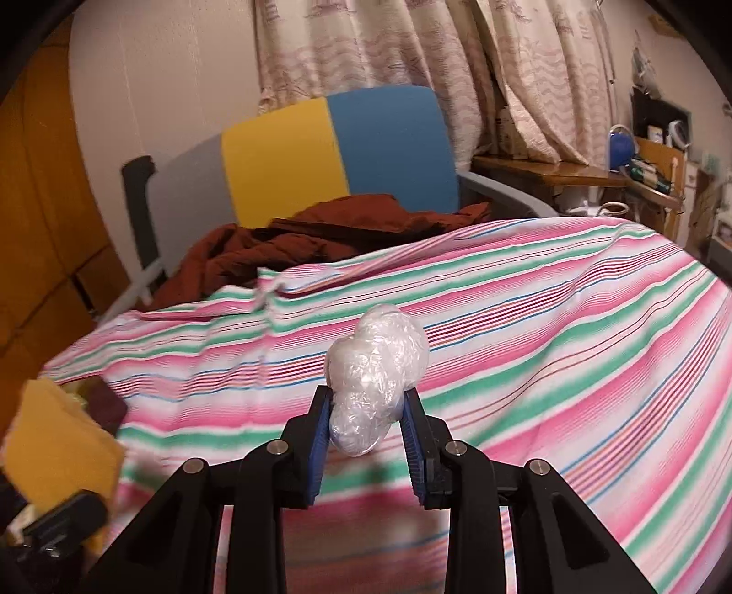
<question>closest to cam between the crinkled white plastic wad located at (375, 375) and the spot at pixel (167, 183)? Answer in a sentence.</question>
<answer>The crinkled white plastic wad located at (375, 375) is closest.</answer>
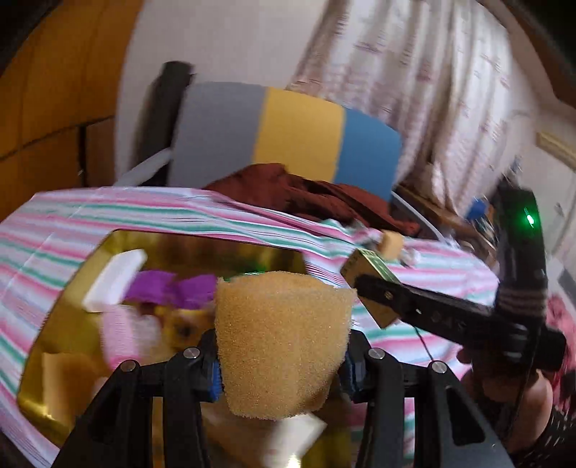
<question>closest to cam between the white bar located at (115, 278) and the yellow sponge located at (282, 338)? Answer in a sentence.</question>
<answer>The yellow sponge is closest.</answer>
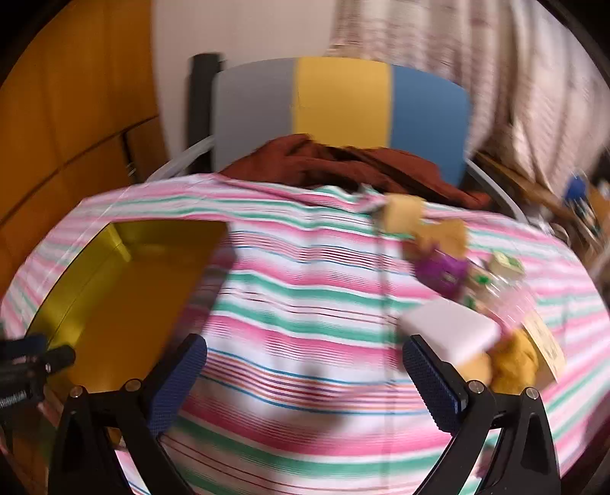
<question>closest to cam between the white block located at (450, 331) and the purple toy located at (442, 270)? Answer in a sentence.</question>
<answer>The white block is closest.</answer>
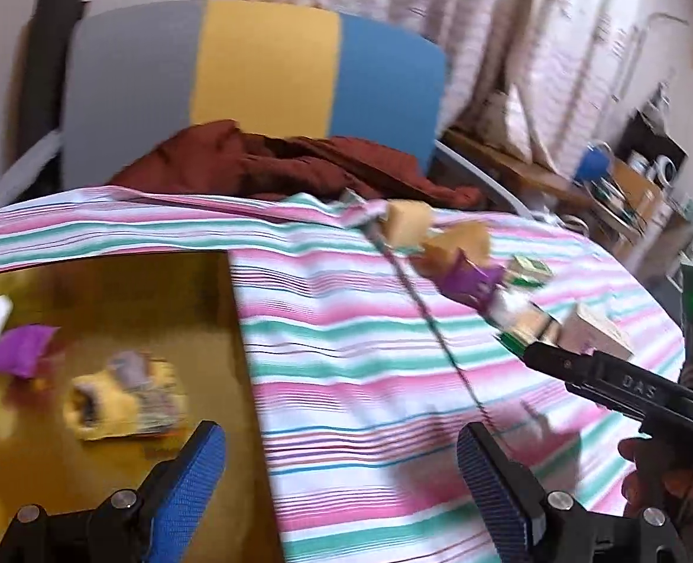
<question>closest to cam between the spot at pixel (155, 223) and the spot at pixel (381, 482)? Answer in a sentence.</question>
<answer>The spot at pixel (381, 482) is closest.</answer>
